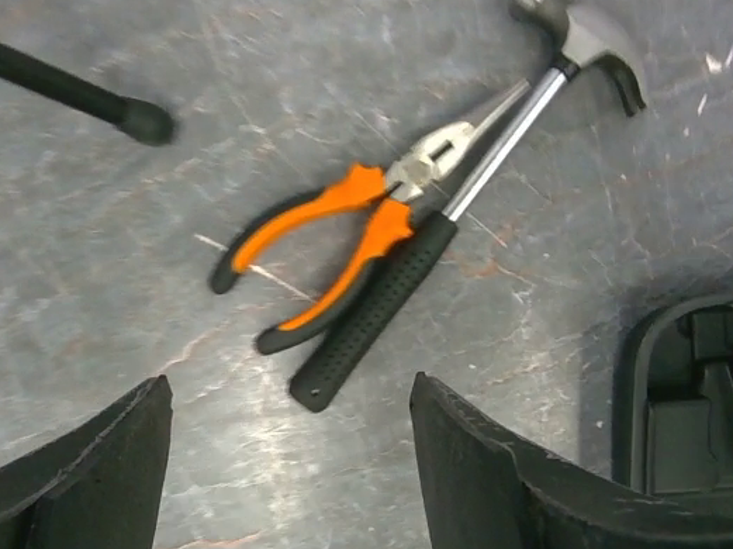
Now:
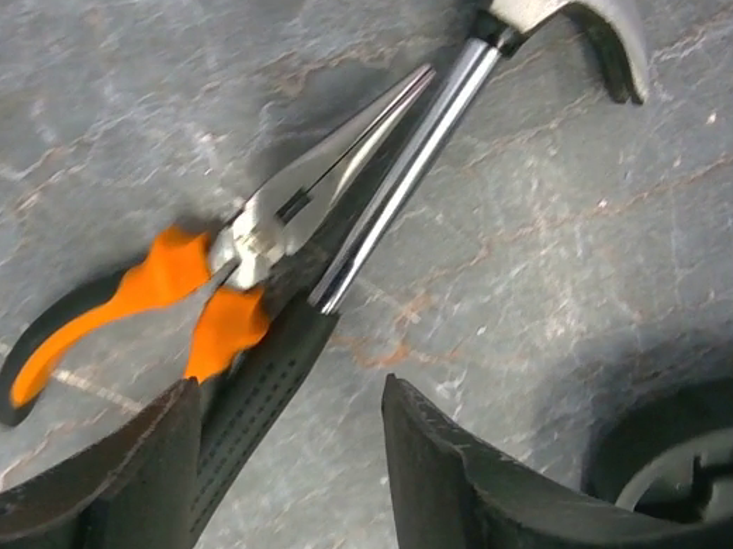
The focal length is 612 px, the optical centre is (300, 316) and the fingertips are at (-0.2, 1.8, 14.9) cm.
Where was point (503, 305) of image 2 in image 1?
[561, 239]
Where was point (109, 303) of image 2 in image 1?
[314, 203]
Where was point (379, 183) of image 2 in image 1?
[489, 148]
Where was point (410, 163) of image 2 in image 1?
[510, 135]
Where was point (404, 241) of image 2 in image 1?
[499, 191]
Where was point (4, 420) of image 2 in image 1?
[215, 293]
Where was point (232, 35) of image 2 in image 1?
[410, 63]
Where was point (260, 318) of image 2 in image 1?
[409, 224]
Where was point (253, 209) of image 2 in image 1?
[416, 150]
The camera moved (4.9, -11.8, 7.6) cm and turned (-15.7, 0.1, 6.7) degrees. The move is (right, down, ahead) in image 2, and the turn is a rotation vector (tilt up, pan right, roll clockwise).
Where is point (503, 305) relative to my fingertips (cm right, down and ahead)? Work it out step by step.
Same point in image 1: (561, 239)
Lens distortion: small
Without the rotation = (561, 239) rotated by (15.7, -0.1, -6.7) degrees = (560, 25)
Disparity in y = 25 − 305 = -280 px
Pixels from centre = 25 − 316 = -291 px
Depth = (focal length × move down − pixels from centre × move ahead) ÷ disparity = (612 × (-11.8) − (-291) × 7.6) ÷ (-280) = (-7221.6 − (-2211.6)) ÷ (-280) = -5010 ÷ (-280) = 17.9 cm
Right of the camera = (x − centre x) × depth ÷ focal length = (503 − 300) × 17.9 ÷ 612 = 5.9 cm
Down from the camera = (y − centre y) × depth ÷ focal length = (305 − 316) × 17.9 ÷ 612 = -0.3 cm
Offset = (right, down, depth) − fingertips = (5.9, -0.3, 17.9) − (-0.2, 1.8, 14.9) = (6.1, -2.1, 3.0) cm
Would the fingertips close on that exact spot? no
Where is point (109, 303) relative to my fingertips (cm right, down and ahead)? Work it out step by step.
Same point in image 1: (314, 203)
Lens distortion: small
Without the rotation = (314, 203) rotated by (15.7, -0.1, -6.7) degrees = (289, 15)
Disparity in y = 15 − 303 = -288 px
Pixels from centre = 15 − 316 = -301 px
Depth = (focal length × move down − pixels from centre × move ahead) ÷ disparity = (612 × (-11.8) − (-301) × 7.6) ÷ (-288) = (-7221.6 − (-2287.6)) ÷ (-288) = -4934 ÷ (-288) = 17.1 cm
Right of the camera = (x − centre x) × depth ÷ focal length = (109 − 300) × 17.1 ÷ 612 = -5.3 cm
Down from the camera = (y − centre y) × depth ÷ focal length = (303 − 316) × 17.1 ÷ 612 = -0.4 cm
Offset = (right, down, depth) − fingertips = (-5.3, -0.4, 17.1) − (-0.2, 1.8, 14.9) = (-5.1, -2.2, 2.2) cm
Would the fingertips close on that exact spot? no
